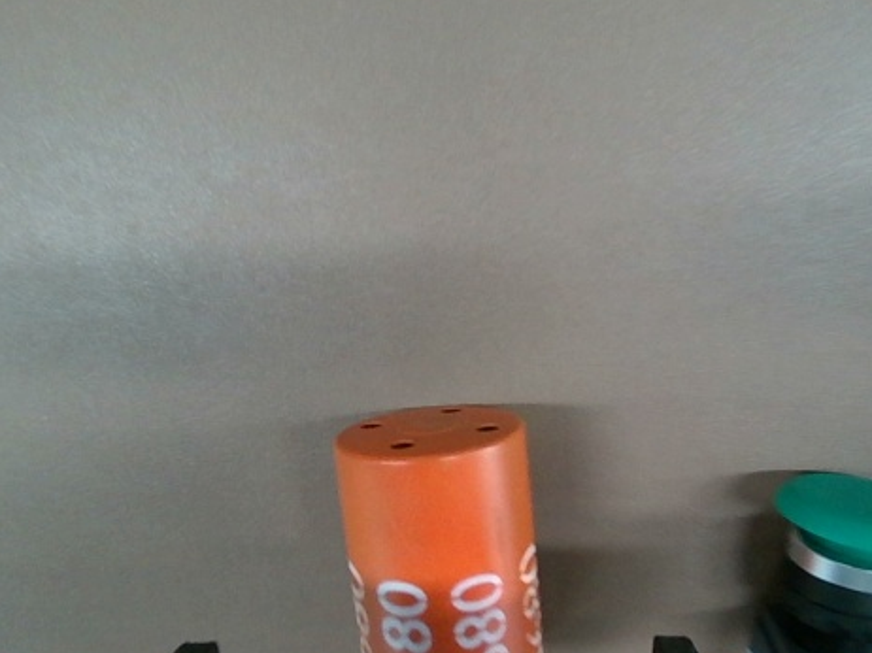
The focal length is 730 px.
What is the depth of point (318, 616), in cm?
20.9
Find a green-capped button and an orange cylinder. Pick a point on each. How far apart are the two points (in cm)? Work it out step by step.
Green-capped button: at (869, 523), depth ≈ 16.9 cm
Orange cylinder: at (433, 476), depth ≈ 15.6 cm
Offset across the image ≈ 10.1 cm
Depth offset = 16.9 - 15.6 = 1.3 cm
Total distance = sqrt(offset across the image^2 + depth offset^2) = sqrt(10.1^2 + 1.3^2) = 10.2 cm
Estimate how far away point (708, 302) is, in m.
0.182
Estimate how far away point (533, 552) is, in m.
0.175
